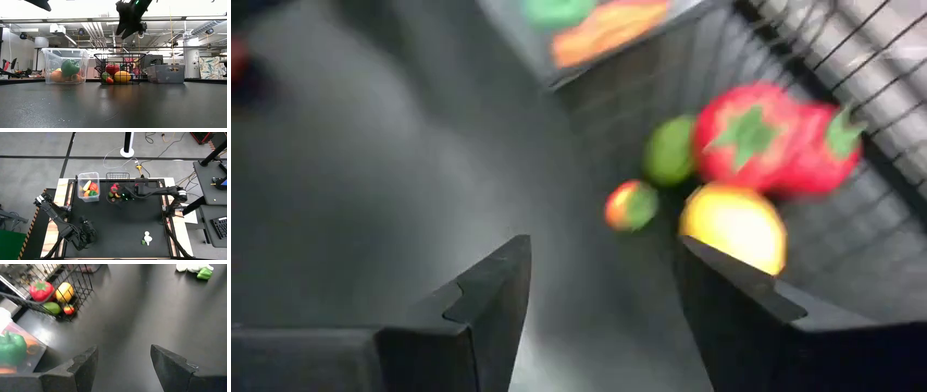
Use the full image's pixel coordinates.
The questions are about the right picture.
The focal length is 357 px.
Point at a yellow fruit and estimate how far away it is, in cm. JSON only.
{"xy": [731, 227], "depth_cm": 24.3}
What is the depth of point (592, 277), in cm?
28.6
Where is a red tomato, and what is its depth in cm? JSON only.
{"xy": [745, 132], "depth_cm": 21.4}
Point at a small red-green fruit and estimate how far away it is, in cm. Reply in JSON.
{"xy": [630, 205], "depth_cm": 27.6}
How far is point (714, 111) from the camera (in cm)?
22.7
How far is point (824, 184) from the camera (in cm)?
24.9
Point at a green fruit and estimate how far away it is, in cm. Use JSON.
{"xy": [670, 152], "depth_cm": 26.6}
